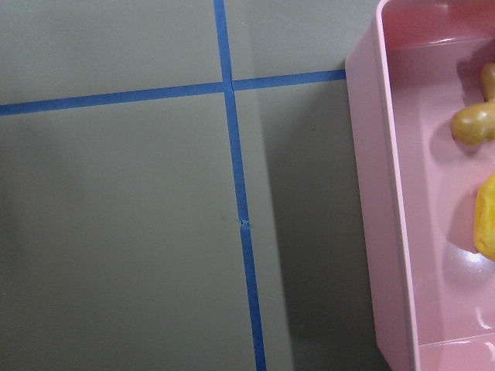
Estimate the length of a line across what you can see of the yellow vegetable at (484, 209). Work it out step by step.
Real size ≈ 7.1 cm
Endpoints: (484, 182), (484, 255)
Size in pixels = 255 − 182 = 73 px
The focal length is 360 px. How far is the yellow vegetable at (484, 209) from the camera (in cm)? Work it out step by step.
Distance = focal length × real size / size in pixels = 360 × 7.1 / 73 = 35.0 cm
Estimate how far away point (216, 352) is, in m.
0.366
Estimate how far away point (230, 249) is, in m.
0.361
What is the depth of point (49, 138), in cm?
34.8
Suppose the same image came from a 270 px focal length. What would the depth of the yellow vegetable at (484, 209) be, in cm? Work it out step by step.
Distance = focal length × real size / size in pixels = 270 × 7.1 / 73 = 26.3 cm
